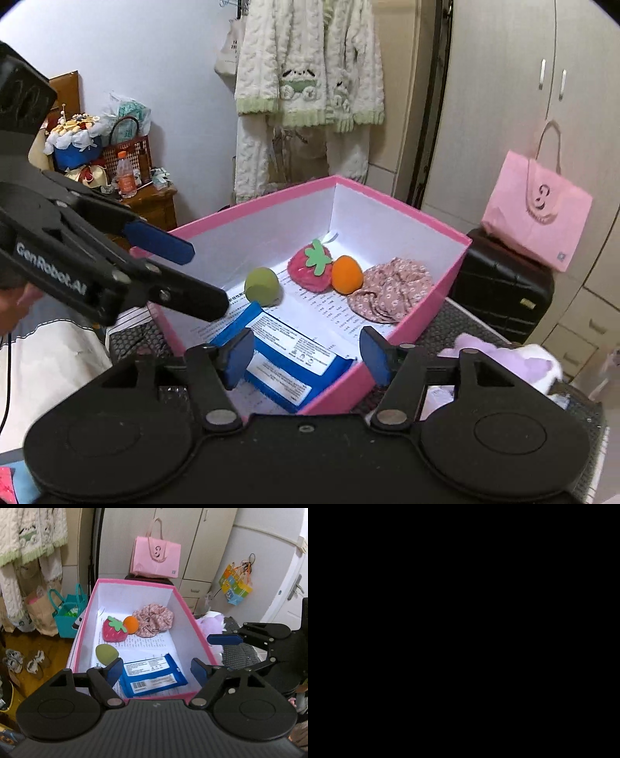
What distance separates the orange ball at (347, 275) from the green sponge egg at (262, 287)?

10.0 centimeters

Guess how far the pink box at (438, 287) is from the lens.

22.6 centimeters

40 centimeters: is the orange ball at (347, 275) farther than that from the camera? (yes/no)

no

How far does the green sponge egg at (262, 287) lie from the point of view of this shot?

31.9 centimeters

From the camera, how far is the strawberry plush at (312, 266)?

33.9 centimeters

